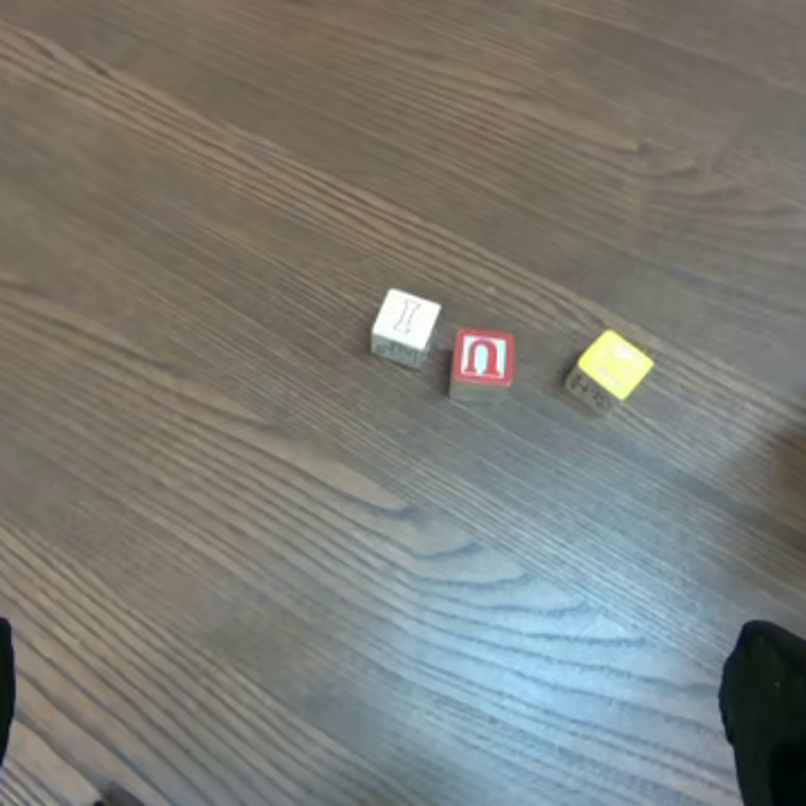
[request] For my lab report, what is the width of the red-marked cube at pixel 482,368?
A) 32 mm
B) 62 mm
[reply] A
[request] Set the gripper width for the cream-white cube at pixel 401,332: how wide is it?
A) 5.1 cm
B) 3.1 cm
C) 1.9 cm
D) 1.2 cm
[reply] B
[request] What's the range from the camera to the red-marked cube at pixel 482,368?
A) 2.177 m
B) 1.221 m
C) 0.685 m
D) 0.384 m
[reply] D
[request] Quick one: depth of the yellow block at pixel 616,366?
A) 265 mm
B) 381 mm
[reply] B
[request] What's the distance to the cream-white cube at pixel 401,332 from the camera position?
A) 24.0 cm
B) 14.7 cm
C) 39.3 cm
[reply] C
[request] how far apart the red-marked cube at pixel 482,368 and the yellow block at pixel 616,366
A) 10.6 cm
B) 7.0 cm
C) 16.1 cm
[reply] B
